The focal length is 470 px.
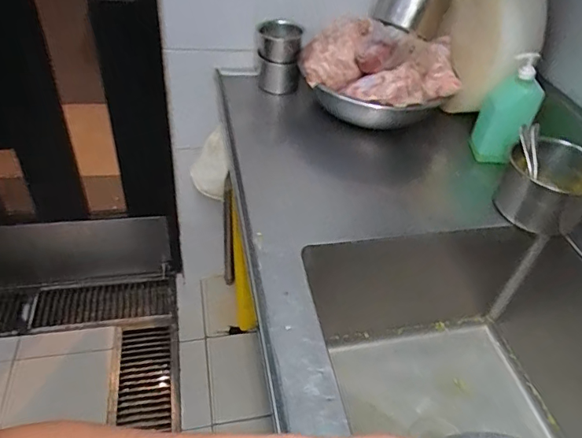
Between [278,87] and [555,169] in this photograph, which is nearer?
[555,169]

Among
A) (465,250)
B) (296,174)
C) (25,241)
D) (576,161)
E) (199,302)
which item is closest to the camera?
(576,161)

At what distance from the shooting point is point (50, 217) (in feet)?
5.125

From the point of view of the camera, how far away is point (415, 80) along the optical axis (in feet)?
3.230

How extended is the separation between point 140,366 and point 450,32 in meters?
1.399

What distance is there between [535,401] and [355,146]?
679 millimetres

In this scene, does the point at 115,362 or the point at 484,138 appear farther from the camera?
the point at 115,362

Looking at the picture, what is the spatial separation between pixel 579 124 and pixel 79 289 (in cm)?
163.9

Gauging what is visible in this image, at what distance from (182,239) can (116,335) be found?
1.295ft

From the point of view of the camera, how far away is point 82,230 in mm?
1605

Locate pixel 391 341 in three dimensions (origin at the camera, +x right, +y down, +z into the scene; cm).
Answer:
(23.2, 28.3, 108.7)

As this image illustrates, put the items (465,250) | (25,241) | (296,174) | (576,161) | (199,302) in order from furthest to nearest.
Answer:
1. (199,302)
2. (25,241)
3. (296,174)
4. (465,250)
5. (576,161)

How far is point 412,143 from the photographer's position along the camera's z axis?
3.670 ft

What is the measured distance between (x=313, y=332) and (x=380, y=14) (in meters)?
0.814

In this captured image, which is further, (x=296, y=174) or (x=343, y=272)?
(x=296, y=174)

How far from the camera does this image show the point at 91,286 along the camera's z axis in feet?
5.739

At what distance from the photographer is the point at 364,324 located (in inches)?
42.95

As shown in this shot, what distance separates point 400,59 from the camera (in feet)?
3.401

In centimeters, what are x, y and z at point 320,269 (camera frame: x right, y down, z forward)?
(6.1, 10.5, 96.7)

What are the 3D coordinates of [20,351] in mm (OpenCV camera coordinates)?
(-884, 432, 1530)

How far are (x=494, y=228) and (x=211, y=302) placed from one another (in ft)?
4.153

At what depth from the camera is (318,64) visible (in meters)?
1.047

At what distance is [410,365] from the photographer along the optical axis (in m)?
1.051
